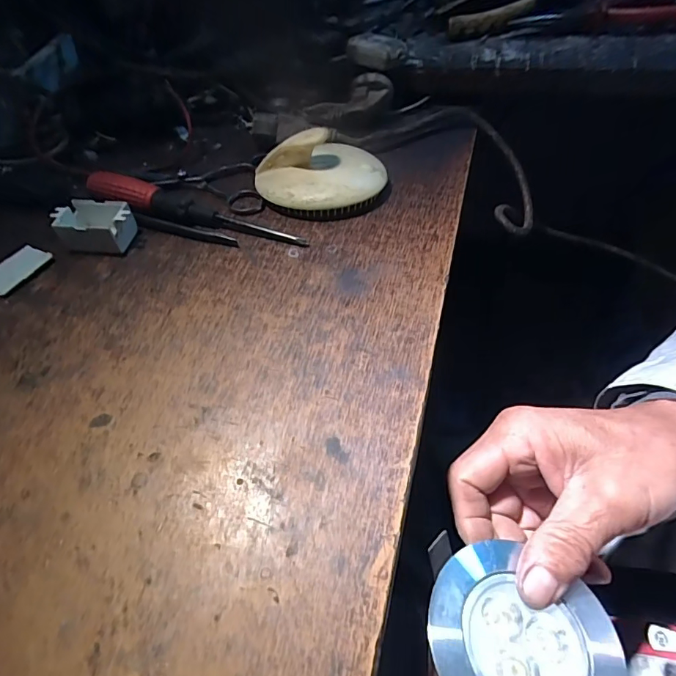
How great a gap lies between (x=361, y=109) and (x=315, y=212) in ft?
0.402

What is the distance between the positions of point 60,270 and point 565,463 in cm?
32.2

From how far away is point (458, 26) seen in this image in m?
0.387

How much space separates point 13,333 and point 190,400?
0.125 m

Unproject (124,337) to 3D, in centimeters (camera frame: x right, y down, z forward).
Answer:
(-12.2, 0.0, 25.3)

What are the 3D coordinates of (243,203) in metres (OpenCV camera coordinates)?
(-0.069, -0.098, 0.324)

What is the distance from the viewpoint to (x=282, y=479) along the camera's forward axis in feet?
0.647

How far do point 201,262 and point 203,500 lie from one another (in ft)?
0.508

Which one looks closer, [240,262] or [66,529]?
[66,529]

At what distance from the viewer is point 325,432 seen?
0.688ft

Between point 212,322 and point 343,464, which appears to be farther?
point 212,322

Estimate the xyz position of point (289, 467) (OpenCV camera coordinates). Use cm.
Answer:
(-2.2, 5.8, 20.0)

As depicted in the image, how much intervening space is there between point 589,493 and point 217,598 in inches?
6.67

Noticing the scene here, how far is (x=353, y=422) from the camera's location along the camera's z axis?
0.212 meters

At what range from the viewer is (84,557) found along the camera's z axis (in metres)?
0.182

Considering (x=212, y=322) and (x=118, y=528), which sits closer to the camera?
(x=118, y=528)

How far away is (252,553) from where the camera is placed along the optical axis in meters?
0.179

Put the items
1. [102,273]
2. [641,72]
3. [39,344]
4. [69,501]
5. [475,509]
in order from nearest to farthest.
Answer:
[69,501] → [475,509] → [39,344] → [102,273] → [641,72]

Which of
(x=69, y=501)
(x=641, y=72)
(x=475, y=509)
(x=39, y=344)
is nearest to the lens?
(x=69, y=501)

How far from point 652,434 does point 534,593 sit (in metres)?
0.095

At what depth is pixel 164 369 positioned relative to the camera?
0.237 m

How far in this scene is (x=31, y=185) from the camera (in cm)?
34.5

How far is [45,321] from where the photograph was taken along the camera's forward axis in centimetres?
26.4
